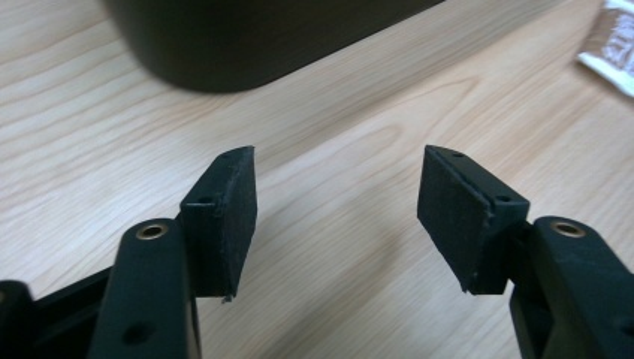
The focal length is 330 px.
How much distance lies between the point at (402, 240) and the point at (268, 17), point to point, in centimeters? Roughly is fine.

9

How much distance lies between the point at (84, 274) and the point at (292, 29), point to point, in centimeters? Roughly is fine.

11

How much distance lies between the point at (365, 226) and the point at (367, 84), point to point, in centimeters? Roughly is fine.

6

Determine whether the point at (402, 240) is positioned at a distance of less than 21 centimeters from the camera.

yes

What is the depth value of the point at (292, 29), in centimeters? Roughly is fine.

12

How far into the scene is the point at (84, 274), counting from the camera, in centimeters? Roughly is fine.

10

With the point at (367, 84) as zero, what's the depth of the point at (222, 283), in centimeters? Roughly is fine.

-7

